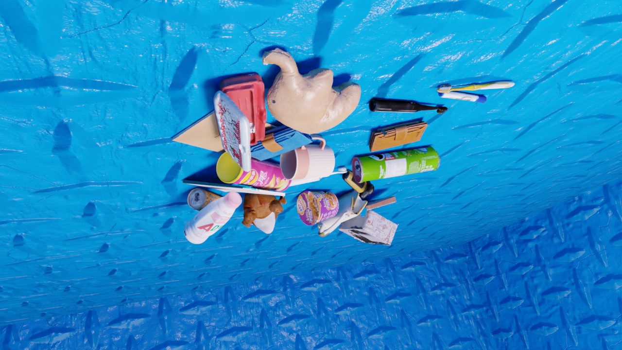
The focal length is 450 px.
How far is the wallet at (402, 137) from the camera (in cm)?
109.1
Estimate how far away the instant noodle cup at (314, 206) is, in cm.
140.8
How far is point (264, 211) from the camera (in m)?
1.25
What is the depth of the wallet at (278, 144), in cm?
95.5
